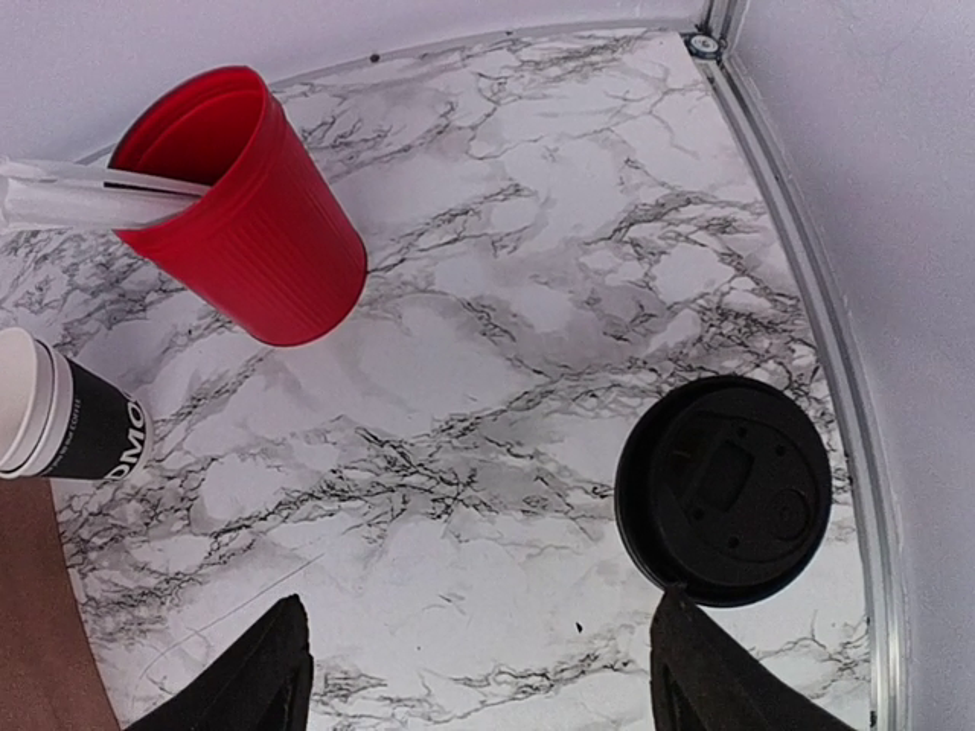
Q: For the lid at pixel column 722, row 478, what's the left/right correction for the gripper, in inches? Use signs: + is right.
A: 3.4
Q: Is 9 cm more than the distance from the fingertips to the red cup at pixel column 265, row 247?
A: no
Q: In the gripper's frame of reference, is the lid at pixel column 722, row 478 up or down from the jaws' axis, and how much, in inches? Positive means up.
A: -0.9
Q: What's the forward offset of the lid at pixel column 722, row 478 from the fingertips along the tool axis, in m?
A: 0.071
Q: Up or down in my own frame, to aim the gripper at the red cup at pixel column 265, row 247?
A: up
